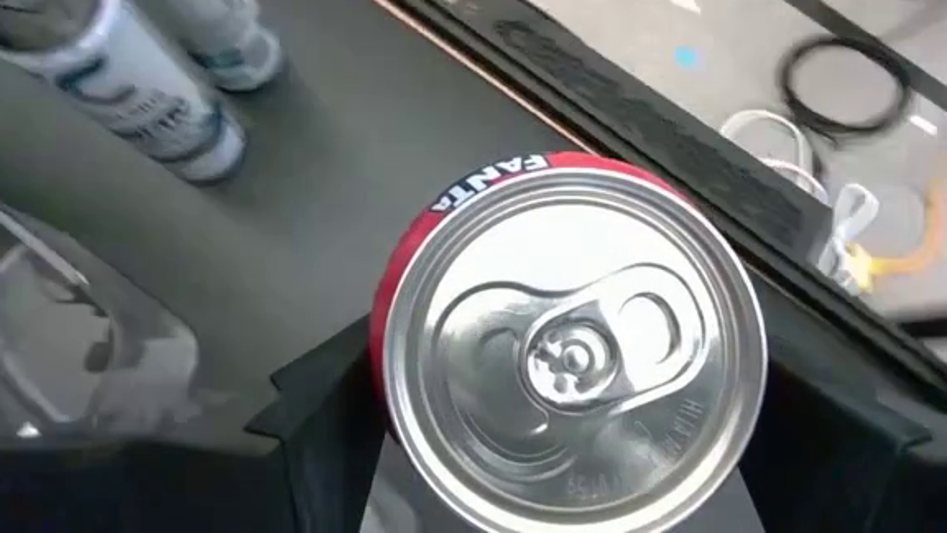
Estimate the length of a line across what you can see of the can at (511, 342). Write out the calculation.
True size ≈ 5.5 cm
Opposite edges: (370, 342), (765, 342)
Size in the image = 765 − 370 = 395 px
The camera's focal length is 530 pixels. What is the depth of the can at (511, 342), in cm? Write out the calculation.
Distance from the camera = focal length × true size ÷ size in the image = 530 × 5.5 ÷ 395 = 7.4 cm
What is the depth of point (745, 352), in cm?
7.3
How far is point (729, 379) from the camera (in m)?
0.072
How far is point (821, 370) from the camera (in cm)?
7.9
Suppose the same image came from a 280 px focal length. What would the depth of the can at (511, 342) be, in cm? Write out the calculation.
Distance from the camera = focal length × true size ÷ size in the image = 280 × 5.5 ÷ 395 = 3.9 cm
